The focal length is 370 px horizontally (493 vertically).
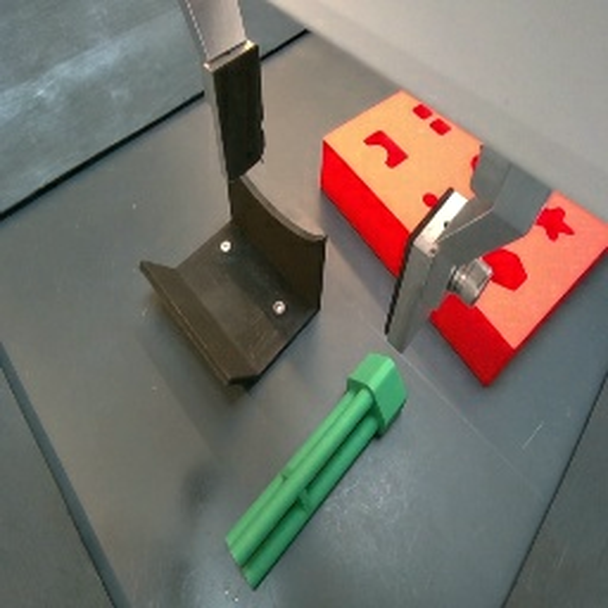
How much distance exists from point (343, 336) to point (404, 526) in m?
0.12

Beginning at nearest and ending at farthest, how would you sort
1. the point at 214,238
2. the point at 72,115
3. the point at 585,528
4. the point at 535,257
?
the point at 585,528
the point at 535,257
the point at 214,238
the point at 72,115

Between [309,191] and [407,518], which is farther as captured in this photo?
[309,191]

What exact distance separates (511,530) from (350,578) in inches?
4.72

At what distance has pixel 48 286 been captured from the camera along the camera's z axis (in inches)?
13.78

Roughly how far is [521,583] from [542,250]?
0.20 m

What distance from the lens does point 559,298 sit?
0.29m

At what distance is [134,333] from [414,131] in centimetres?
31.3

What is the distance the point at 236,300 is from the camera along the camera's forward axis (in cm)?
33.9

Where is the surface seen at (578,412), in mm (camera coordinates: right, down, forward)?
(233, 67, 304)

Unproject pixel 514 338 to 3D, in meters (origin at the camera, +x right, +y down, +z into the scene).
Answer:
(0.162, 0.019, 0.275)

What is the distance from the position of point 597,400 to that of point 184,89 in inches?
19.79

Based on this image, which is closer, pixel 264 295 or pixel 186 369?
pixel 186 369

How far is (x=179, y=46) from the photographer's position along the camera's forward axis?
1.538 feet

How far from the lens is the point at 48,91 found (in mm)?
401

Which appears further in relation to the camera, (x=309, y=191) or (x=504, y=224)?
(x=309, y=191)

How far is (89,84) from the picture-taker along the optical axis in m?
0.42

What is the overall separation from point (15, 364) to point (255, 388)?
0.21m

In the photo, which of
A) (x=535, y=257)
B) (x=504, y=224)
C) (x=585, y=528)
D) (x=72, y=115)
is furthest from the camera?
(x=72, y=115)

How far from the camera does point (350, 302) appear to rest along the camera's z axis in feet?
1.14

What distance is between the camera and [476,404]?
0.30 m

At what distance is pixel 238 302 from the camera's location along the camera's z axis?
33.7 centimetres

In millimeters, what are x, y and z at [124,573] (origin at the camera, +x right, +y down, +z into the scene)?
(-116, 136, 247)
